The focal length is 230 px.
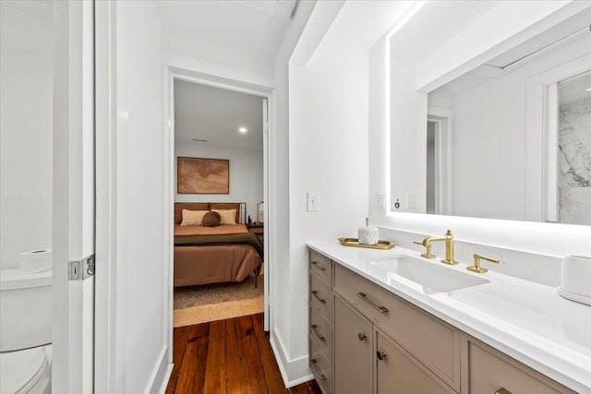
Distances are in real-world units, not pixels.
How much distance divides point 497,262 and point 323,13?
4.45 feet

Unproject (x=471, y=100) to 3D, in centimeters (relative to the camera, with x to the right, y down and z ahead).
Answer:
(88, -48, 112)

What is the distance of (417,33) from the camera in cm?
133

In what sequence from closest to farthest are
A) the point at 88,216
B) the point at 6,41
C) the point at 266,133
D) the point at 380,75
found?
the point at 88,216 < the point at 6,41 < the point at 380,75 < the point at 266,133

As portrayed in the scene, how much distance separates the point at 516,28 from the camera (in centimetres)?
93

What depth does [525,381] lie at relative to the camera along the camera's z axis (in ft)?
1.45

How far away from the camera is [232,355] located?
67.7 inches

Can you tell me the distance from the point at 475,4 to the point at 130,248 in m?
1.94

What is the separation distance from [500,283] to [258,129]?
383 centimetres

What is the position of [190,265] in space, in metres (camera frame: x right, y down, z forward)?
(-1.30, 0.85, 2.80)

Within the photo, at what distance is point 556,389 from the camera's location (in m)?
0.40

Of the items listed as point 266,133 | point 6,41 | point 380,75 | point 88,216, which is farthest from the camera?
point 266,133

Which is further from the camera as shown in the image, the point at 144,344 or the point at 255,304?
the point at 255,304

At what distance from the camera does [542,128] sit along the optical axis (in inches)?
34.1

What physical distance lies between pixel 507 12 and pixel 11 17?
7.26 ft

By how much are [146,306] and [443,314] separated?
138 cm

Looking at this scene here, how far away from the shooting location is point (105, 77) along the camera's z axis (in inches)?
31.3

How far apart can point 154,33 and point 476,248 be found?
6.89 feet

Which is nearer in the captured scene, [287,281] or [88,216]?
[88,216]

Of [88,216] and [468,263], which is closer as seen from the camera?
[88,216]

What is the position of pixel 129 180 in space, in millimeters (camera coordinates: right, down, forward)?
(-733, -73, 998)

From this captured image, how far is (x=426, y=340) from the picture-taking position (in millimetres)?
650

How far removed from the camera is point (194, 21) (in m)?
1.51
